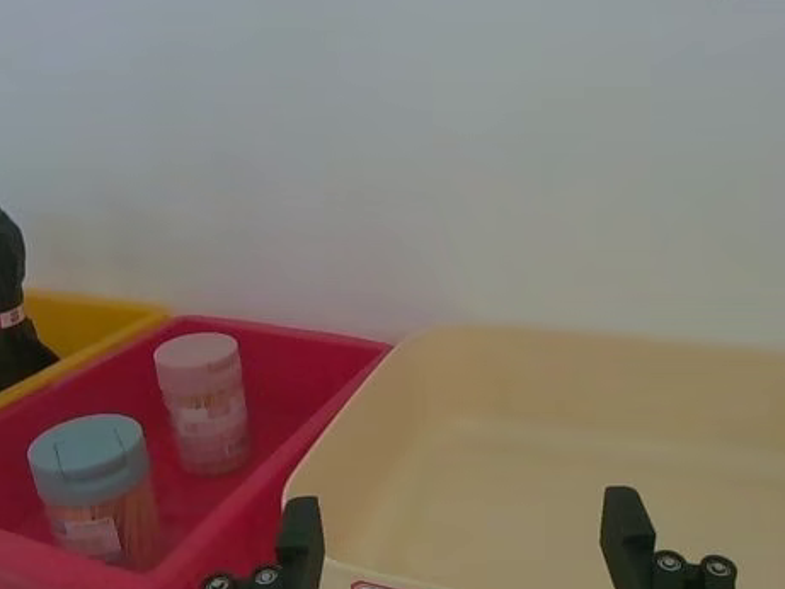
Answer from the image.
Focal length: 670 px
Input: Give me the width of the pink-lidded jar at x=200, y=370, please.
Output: My estimate is 4.5 centimeters.
